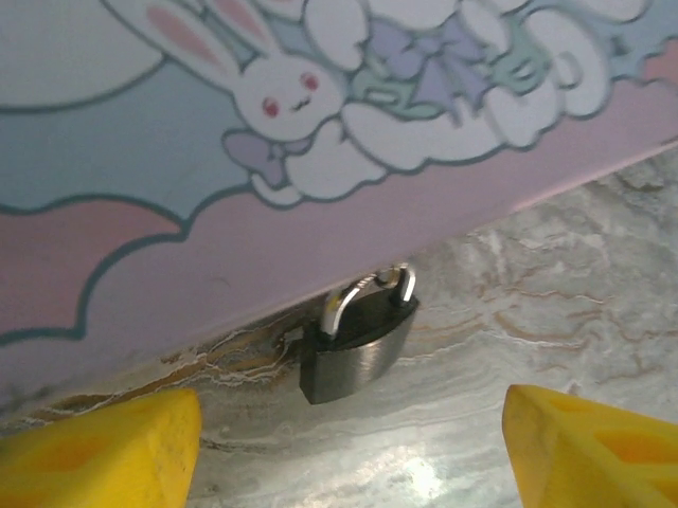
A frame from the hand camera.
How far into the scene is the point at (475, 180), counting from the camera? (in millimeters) That's 61 mm.
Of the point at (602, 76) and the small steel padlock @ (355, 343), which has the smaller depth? The point at (602, 76), it seems.
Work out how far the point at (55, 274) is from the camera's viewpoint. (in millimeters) Around 38 mm.
